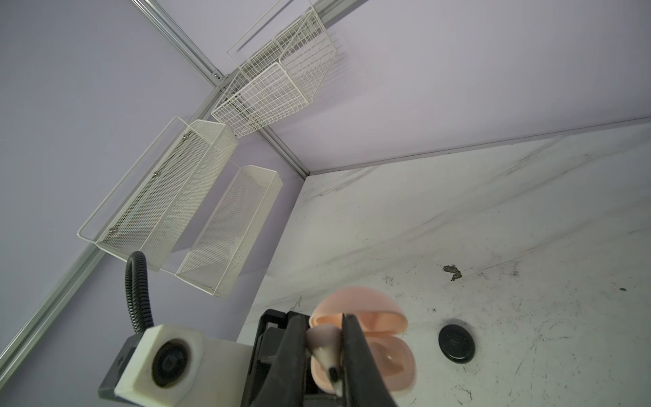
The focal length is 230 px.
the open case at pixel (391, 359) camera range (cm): 10
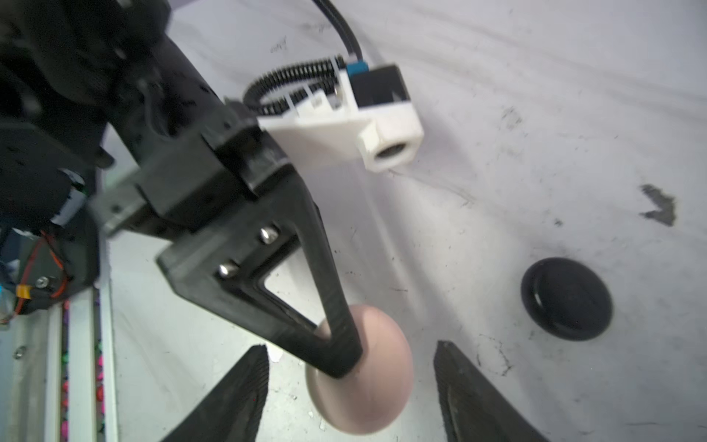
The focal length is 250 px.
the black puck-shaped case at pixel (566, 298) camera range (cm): 16
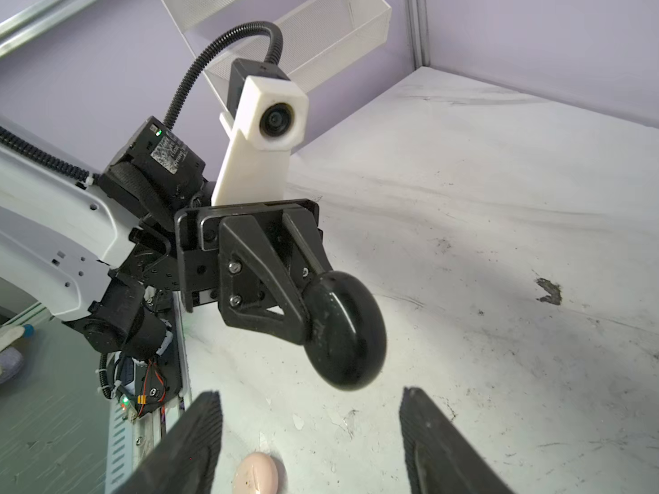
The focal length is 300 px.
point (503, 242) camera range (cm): 40
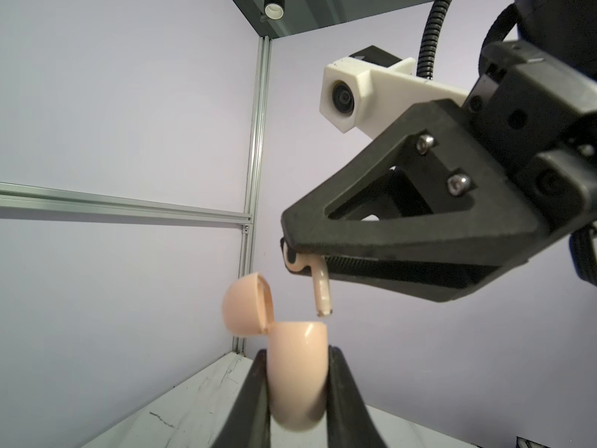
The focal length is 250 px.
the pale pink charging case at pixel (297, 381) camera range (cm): 7
